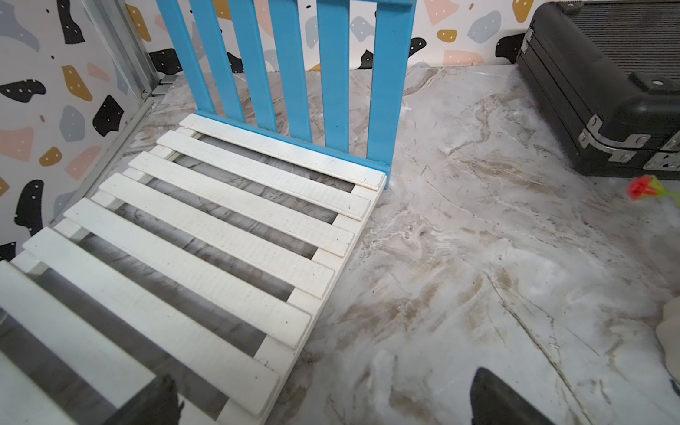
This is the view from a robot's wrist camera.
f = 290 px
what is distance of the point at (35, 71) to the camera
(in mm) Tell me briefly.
Somewhere near 277 mm.
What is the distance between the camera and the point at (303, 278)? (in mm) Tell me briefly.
Close to 173 mm.
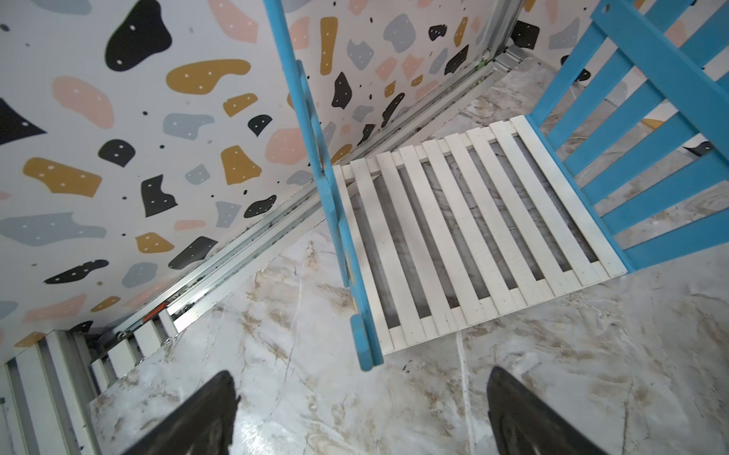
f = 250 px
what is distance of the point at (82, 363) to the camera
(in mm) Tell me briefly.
Somewhere near 266 mm.
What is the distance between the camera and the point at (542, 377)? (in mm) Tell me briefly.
Close to 237 mm.
